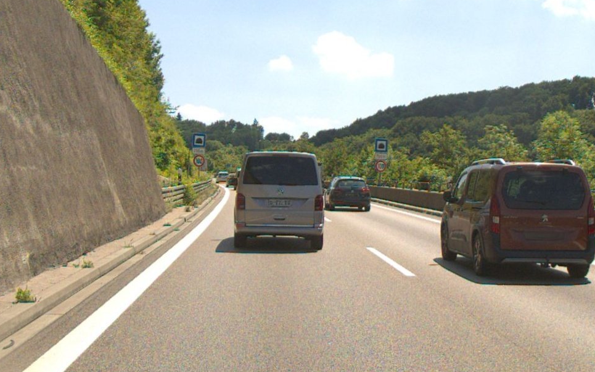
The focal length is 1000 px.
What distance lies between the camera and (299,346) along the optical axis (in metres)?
8.84

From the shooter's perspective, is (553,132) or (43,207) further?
(553,132)

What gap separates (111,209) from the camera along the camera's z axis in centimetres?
2060

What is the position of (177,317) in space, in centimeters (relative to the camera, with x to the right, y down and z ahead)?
(-127, 132, 1049)

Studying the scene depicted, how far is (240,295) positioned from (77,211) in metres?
5.39

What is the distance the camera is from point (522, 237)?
1502cm

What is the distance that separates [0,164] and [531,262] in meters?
7.71

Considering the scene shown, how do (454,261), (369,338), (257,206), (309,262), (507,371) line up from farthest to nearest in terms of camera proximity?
(257,206)
(454,261)
(309,262)
(369,338)
(507,371)

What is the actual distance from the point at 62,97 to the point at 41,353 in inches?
406

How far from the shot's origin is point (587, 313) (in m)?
11.7

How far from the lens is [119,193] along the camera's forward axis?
2241cm

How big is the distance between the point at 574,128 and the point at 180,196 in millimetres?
19145

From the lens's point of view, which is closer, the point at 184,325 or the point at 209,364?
the point at 209,364

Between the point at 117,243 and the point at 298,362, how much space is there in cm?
1156

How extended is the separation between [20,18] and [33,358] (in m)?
9.09

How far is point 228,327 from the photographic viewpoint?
984cm

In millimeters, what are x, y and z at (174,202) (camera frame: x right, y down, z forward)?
(-4415, 577, 35823)

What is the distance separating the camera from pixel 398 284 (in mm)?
14094

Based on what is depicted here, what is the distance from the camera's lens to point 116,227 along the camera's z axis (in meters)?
20.5

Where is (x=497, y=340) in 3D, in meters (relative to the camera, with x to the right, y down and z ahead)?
(1.90, 1.39, 9.51)

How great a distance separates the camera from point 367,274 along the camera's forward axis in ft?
50.9

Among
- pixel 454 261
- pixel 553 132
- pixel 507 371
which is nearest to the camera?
pixel 507 371

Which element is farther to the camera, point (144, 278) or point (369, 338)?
point (144, 278)
